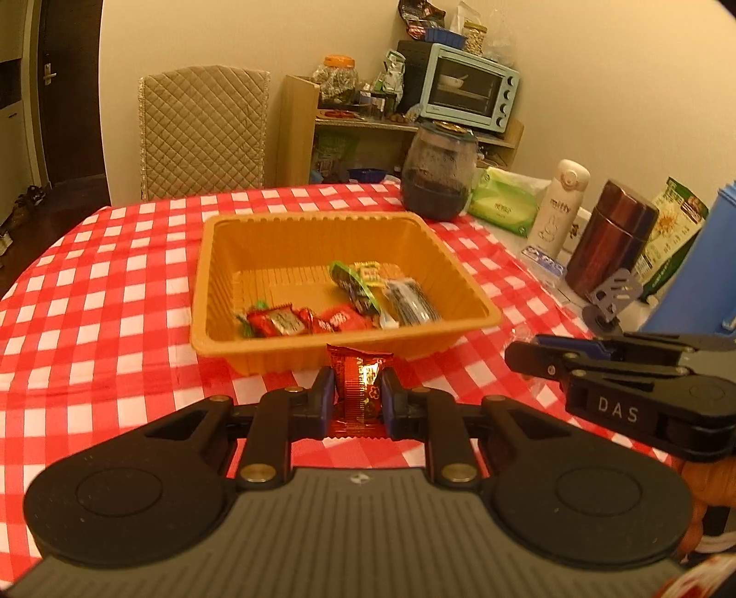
- does the brown flask at pixel x=610, y=239 exceed 80 cm in distance from the camera
A: No
B: Yes
- A
- Of the white miffy bottle at pixel x=559, y=207 and the point at x=188, y=291, which lies nearer to the camera?
A: the white miffy bottle at pixel x=559, y=207
B: the point at x=188, y=291
- B
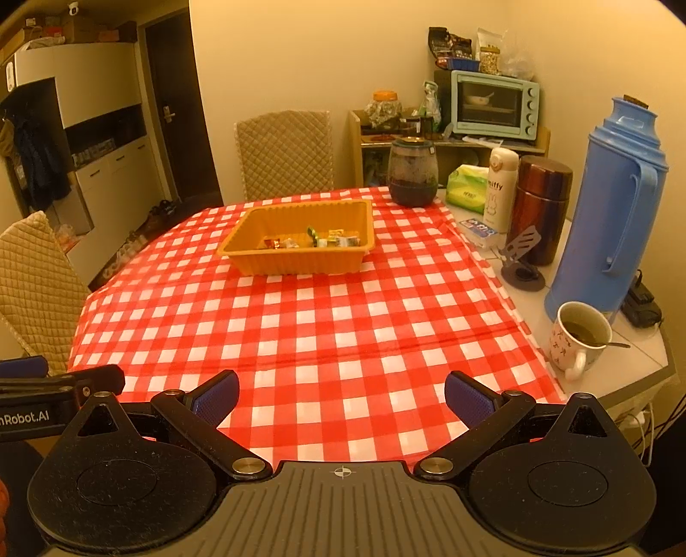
- does the blue flask at pixel x=609, y=206 exceed 10 cm in distance from the camera
A: Yes
B: No
- A
- Of the point at x=370, y=284 and the point at x=119, y=127, which lies nearer to the camera?
A: the point at x=370, y=284
B: the point at x=119, y=127
- A
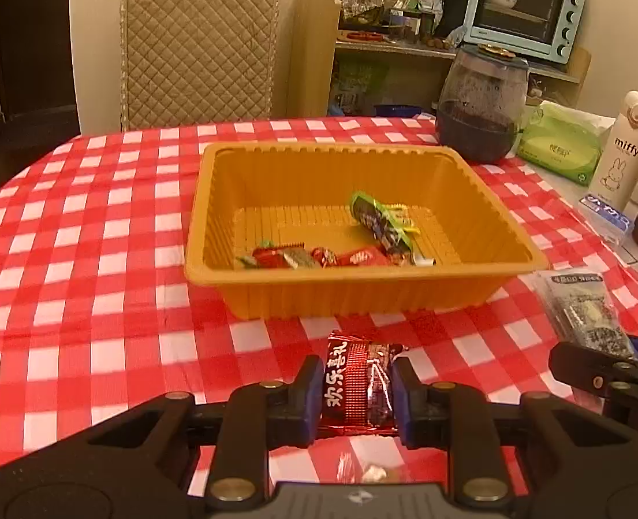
- does the point at x=363, y=256 exceed 20 cm in distance from the camera
A: No
B: Yes
- B
- Of the red candy at pixel x=356, y=384 and the point at x=29, y=413, which lies nearer to the camera?
A: the red candy at pixel x=356, y=384
B: the point at x=29, y=413
- A
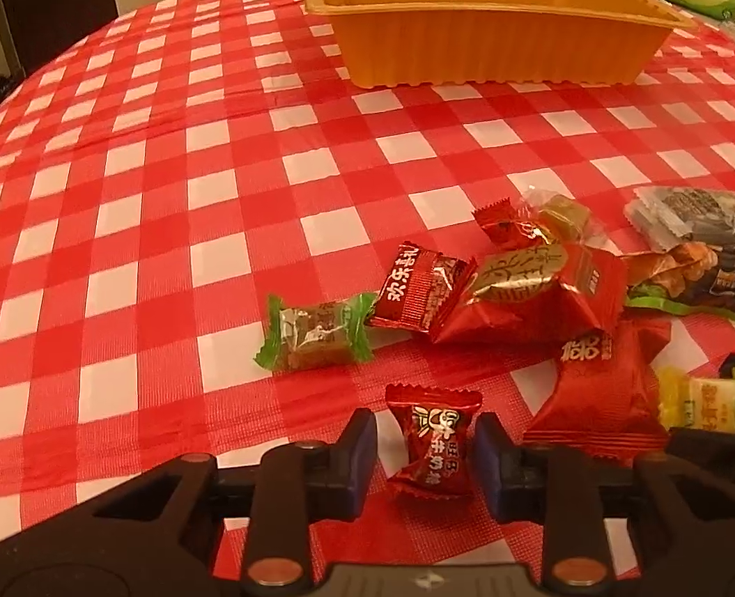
- does the point at x=674, y=87 exceed 25 cm in distance from the camera
A: Yes
B: No
- A
- Of the empty orange tray at pixel x=498, y=44 and the small red candy at pixel x=435, y=448, which lies nearer to the camera?
A: the small red candy
B: the empty orange tray
- A
